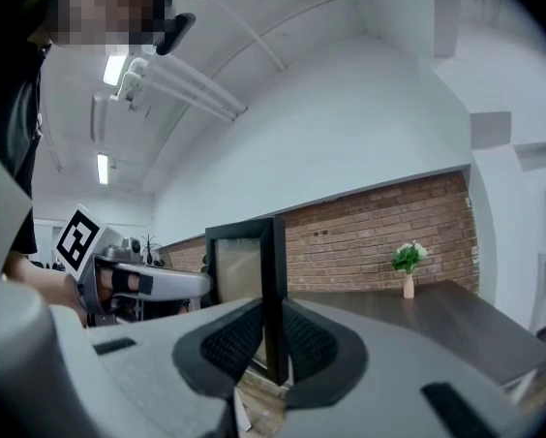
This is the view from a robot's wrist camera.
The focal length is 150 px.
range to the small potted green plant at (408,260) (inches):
22
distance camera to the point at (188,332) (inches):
2
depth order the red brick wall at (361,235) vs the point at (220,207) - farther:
point at (220,207)
